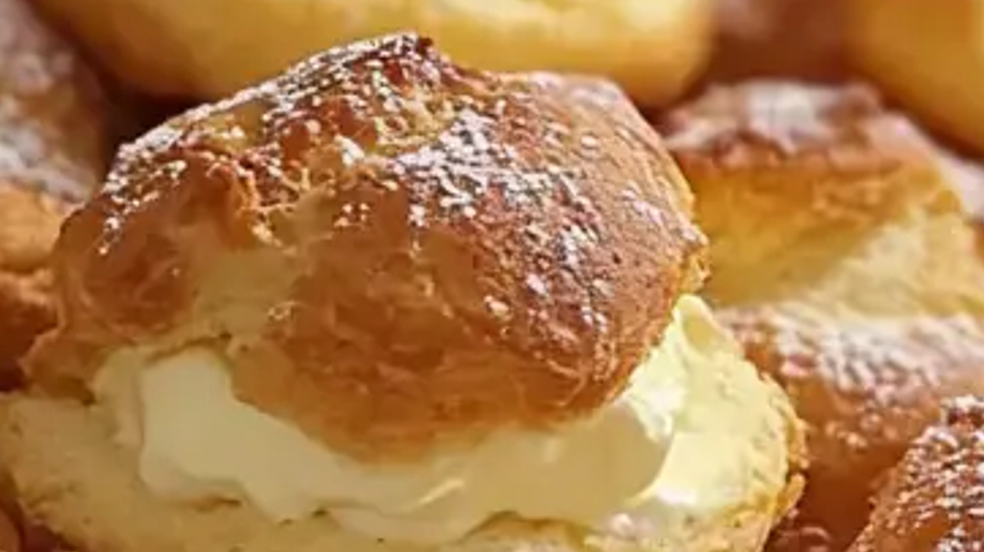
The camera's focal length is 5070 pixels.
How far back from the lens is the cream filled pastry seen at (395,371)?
Looks like 424 millimeters.
